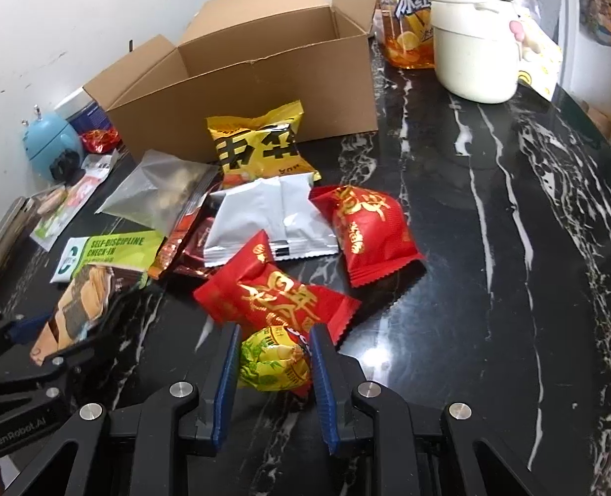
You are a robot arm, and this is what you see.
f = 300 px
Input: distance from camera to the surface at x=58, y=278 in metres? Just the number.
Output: 0.203
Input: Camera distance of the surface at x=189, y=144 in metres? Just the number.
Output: 0.247
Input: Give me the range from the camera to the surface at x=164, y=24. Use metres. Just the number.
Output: 0.544
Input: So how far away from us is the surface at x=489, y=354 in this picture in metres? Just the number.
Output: 0.121
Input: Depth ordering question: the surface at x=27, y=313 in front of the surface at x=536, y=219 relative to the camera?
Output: no
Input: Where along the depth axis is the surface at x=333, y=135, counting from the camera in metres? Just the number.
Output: 0.250
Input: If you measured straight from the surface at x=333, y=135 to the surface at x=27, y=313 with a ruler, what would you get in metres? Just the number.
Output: 0.336
